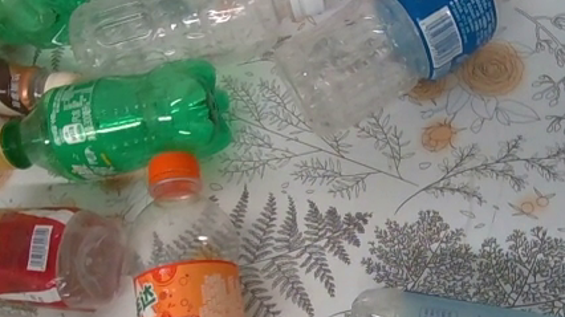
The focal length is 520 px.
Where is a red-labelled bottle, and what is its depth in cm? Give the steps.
Location: (17, 252)
Opposite edges: (22, 210), (22, 303)
Span in the image = 303 - 210 = 93 px
True span ≈ 5.3 cm
Distance = focal length * true span / span in the image = 520 * 5.3 / 93 = 29.6 cm
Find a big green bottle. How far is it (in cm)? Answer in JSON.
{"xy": [102, 118], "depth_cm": 30.4}
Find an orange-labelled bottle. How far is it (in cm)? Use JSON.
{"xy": [186, 293], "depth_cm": 26.2}
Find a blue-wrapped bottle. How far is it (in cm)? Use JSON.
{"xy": [434, 21], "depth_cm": 28.0}
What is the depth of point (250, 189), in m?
0.34
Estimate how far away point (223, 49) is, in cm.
33.8
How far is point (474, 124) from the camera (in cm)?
31.8
